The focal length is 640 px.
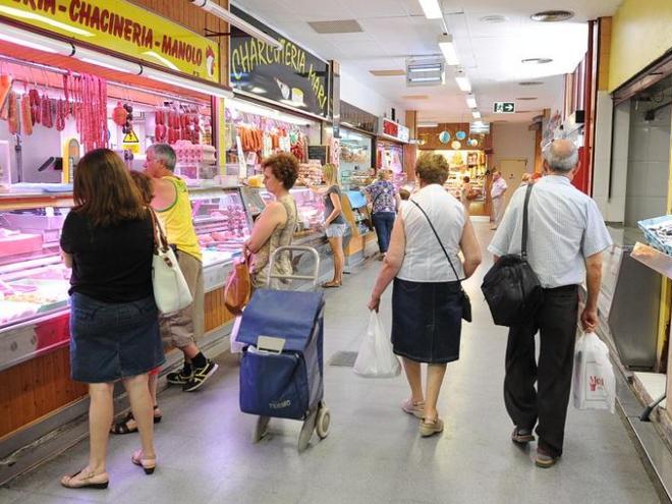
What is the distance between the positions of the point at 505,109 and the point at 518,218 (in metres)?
14.1

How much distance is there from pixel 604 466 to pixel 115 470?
8.33 ft

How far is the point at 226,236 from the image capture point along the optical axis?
19.9 feet

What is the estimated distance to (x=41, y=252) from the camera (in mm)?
3799

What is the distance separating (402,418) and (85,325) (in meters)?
2.03

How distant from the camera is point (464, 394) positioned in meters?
4.45

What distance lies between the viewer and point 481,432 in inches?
150

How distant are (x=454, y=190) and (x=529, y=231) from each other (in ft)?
65.5

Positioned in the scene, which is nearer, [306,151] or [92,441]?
[92,441]

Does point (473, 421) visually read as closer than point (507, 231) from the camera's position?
No

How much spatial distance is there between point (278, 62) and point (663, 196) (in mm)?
4928

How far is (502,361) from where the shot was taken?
5262mm

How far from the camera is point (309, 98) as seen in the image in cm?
954

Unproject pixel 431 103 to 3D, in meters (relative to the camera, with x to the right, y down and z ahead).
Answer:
(2.61, -4.07, 17.57)

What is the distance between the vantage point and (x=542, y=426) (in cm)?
336

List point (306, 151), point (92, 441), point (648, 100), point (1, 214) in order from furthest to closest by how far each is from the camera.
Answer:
point (306, 151) → point (648, 100) → point (1, 214) → point (92, 441)

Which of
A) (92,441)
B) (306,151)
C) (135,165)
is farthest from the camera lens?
(306,151)

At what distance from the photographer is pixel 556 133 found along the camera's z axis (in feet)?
36.6

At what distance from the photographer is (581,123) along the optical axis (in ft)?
26.9

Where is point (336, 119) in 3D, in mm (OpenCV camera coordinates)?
(8, -2263, 10969)

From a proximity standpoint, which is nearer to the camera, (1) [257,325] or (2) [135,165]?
(1) [257,325]

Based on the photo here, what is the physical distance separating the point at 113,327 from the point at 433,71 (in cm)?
837

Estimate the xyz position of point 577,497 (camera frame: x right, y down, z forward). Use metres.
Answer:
(1.15, 1.17, 3.05)
